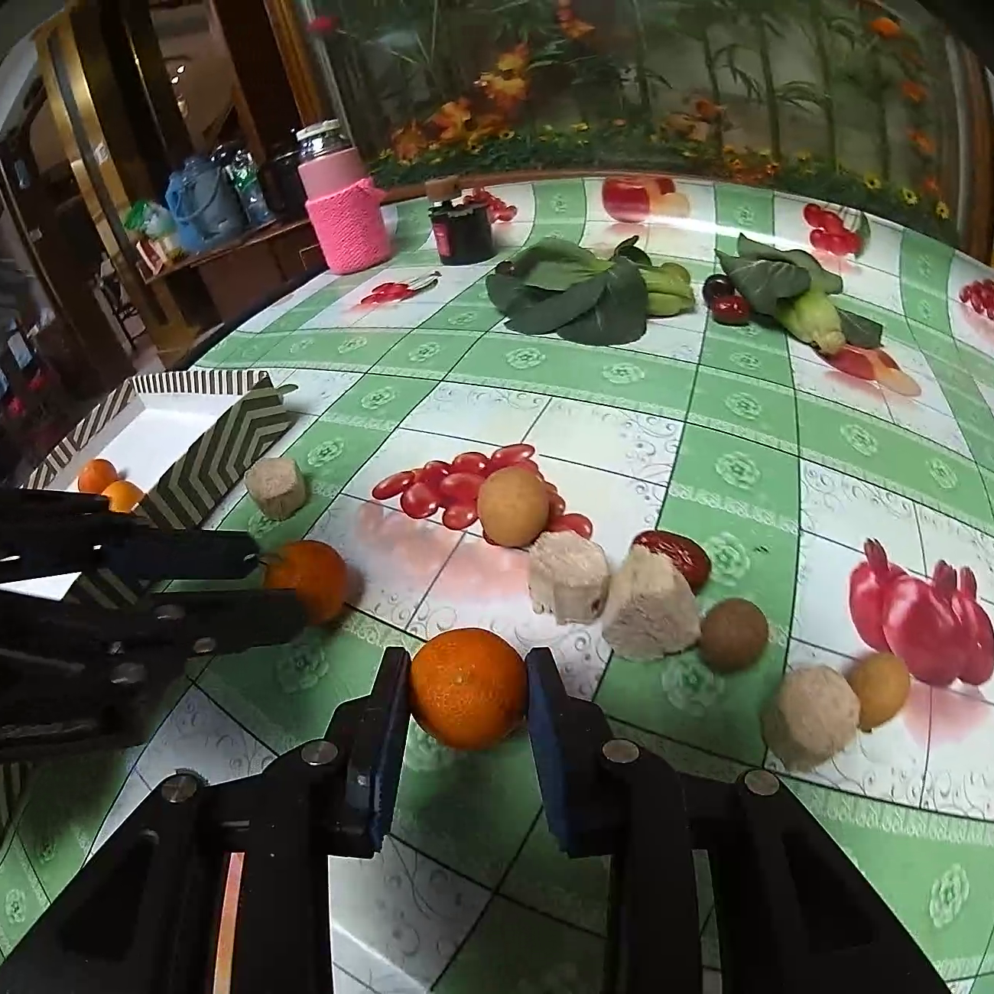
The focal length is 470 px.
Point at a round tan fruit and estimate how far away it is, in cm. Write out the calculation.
Position in the image: (513, 507)
Edge pixels: (483, 532), (545, 480)
Span in the image = sqrt((545 - 483)^2 + (532 - 480)^2) = 81 px
Physical span ≈ 2.9 cm
Distance = focal length * physical span / span in the image = 470 * 2.9 / 81 = 16.8 cm
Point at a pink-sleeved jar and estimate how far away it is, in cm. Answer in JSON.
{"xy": [345, 215], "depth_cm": 40.2}
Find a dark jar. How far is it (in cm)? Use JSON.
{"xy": [461, 226], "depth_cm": 37.0}
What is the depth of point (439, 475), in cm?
20.7
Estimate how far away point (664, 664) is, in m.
0.135
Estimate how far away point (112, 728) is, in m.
0.071
